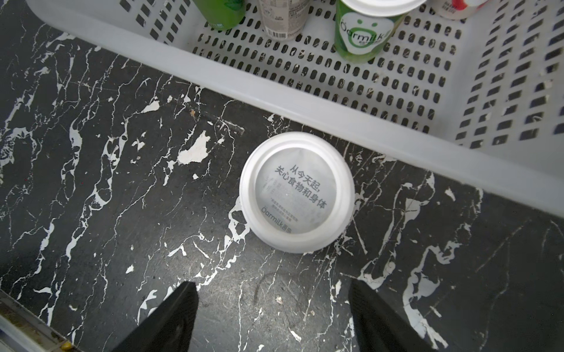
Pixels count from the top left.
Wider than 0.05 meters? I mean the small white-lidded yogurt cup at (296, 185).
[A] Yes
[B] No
A
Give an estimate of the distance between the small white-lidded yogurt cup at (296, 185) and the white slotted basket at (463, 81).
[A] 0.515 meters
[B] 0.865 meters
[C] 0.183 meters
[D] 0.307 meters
C
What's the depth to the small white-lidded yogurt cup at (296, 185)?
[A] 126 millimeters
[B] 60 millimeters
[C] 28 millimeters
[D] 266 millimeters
A
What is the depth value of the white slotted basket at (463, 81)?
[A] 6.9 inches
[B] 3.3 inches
A
